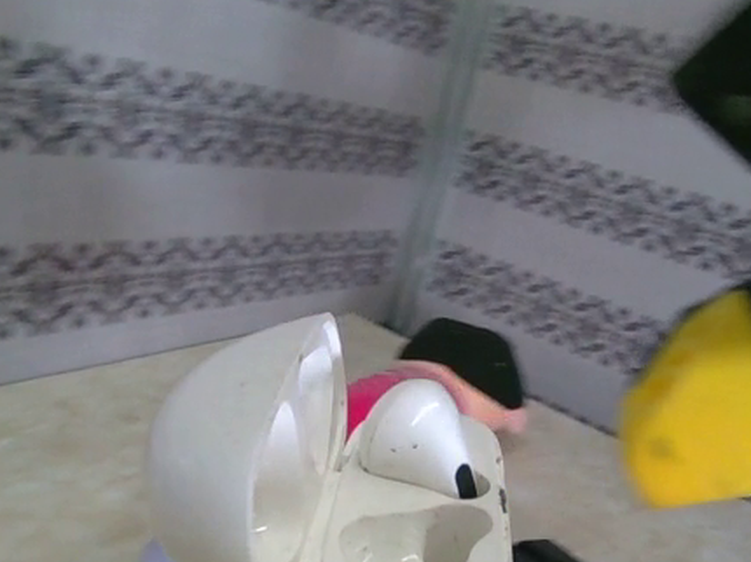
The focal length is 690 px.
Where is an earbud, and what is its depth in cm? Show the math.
Pixel: (411, 438)
Edges: (367, 418), (466, 446)
Apparent size = √((466 - 367)² + (446 - 418)²) = 103 px
Real size ≈ 1.3 cm
Depth = focal length × real size / apparent size = 690 × 1.3 / 103 = 8.7 cm
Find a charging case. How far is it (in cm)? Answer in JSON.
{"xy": [271, 514], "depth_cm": 6.8}
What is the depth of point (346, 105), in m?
0.683
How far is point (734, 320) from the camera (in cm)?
18.0
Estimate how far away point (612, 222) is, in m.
0.730
